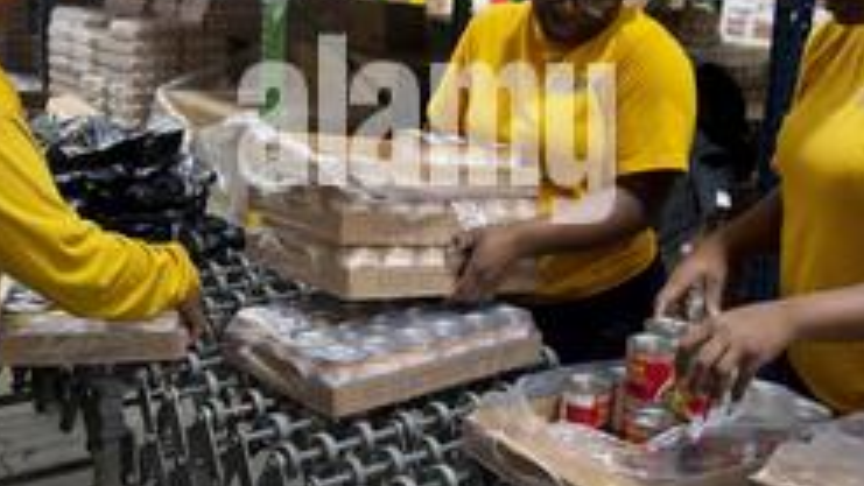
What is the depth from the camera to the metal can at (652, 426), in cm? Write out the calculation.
Opposite edges: (622, 424), (675, 423)
Real size across the line of sight ≈ 7.9 cm
Size in the image = √((675 - 622)² + (424 - 423)²) = 53 px
Focal length ≈ 1260 px
Distance from the camera = focal length × real size / size in the image = 1260 × 7.9 / 53 = 187.8 cm
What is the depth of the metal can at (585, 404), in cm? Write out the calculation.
Opposite edges: (585, 372), (586, 427)
Real size across the line of sight ≈ 8.5 cm
Size in the image = √((586 - 585)² + (427 - 372)²) = 55 px
Distance from the camera = focal length × real size / size in the image = 1260 × 8.5 / 55 = 194.7 cm
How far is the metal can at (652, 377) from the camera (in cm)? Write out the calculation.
Opposite edges: (639, 332), (632, 414)
Real size across the line of sight ≈ 12.7 cm
Size in the image = √((639 - 632)² + (414 - 332)²) = 82 px
Distance from the camera = focal length × real size / size in the image = 1260 × 12.7 / 82 = 195.1 cm
